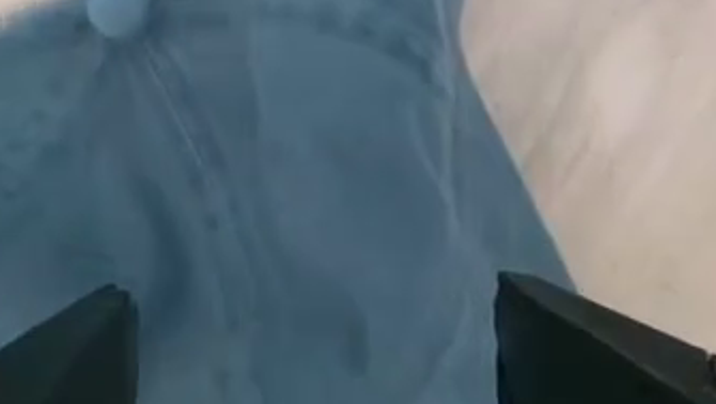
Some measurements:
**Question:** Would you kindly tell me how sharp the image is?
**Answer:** The image is rather soft and blurry, with little fine detail.

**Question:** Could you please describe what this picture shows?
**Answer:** A blue fabric item with stitched seams and a button, possibly a cap, lies on a pale beige surface, with two dark gripper fingers at the lower corners.

**Question:** how far between the blue hat located at <199, 231> and the spot at <381, 323>
(Unit: centimetres) Number only.
**Answer:** 4.5

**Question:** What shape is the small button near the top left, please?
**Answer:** Round

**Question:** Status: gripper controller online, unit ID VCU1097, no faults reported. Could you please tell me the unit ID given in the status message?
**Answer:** VCU1097

